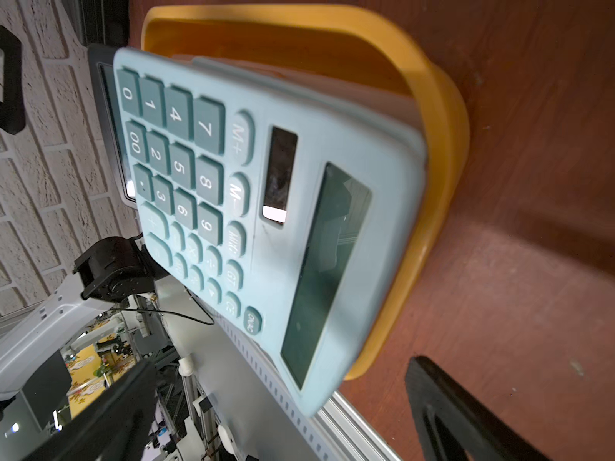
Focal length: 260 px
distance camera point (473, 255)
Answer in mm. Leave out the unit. 139
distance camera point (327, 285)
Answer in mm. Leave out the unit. 92
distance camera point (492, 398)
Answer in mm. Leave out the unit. 155
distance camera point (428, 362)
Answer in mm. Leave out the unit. 96
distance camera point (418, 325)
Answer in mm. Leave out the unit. 174
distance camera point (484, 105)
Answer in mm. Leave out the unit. 117
